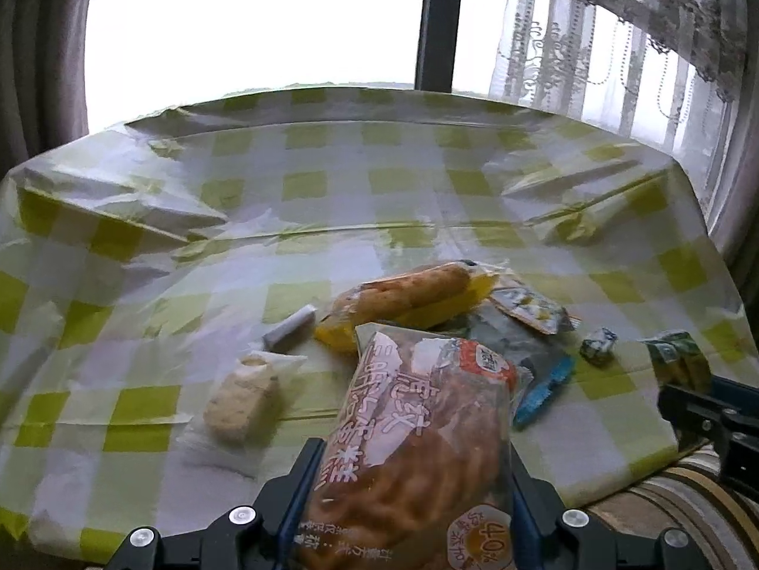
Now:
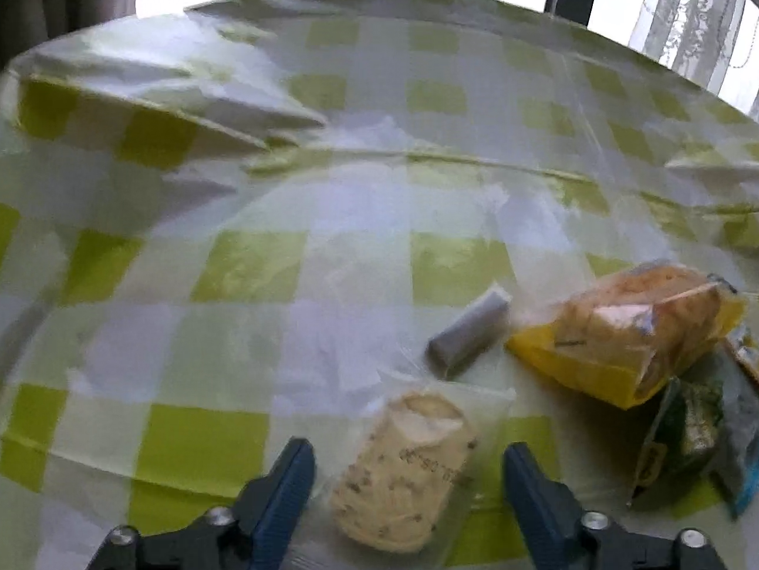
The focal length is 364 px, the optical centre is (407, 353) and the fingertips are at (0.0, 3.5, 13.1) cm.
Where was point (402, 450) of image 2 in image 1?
[236, 381]
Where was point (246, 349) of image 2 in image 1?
[172, 357]
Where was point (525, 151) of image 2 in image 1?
[368, 213]
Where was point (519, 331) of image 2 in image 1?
[319, 326]
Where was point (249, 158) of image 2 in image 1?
[176, 250]
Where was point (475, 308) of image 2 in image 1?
[294, 317]
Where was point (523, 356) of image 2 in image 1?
[323, 340]
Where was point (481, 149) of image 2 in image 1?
[333, 219]
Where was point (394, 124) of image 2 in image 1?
[272, 213]
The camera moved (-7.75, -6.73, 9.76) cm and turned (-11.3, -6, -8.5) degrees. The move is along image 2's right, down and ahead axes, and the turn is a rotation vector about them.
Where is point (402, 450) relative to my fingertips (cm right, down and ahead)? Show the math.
Match in image 1: (236, 381)
Lens distortion: small
With the camera's turn undone = (236, 381) rotated by (11.3, 6, 8.5) degrees = (282, 287)
Parallax in y = 287 - 450 = -163 px
Pixels from centre = 287 - 353 = -66 px
Depth = (focal length * move down - pixels from centre * move ahead) / parallax = (364 * (-6.73) - (-66) * 9.76) / (-163) = (-2449.72 - (-644.16)) / (-163) = -1805.56 / (-163) = 11.1 cm
Right of the camera = (x - centre x) * depth / focal length = (402 - 407) * 11.1 / 364 = -0.2 cm
Down from the camera = (y - centre y) * depth / focal length = (450 - 353) * 11.1 / 364 = 3.0 cm
Offset = (right, down, depth) - fingertips = (-0.2, 3.0, 11.1) - (0.0, 3.5, 13.1) = (-0.2, -0.5, -2.0) cm
Would closing now pinch that exact spot? yes
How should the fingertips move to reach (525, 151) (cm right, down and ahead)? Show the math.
Match in image 1: (368, 213)
Lens distortion: too large to triangulate
Estimated depth ≈ 26.7 cm
Right of the camera ≈ 10.1 cm
Down from the camera ≈ -17.4 cm
Offset = (right, down, depth) - fingertips = (10.1, -17.4, 26.7) - (0.0, 3.5, 13.1) = (10.1, -20.9, 13.6) cm
Would closing now pinch that exact spot? no
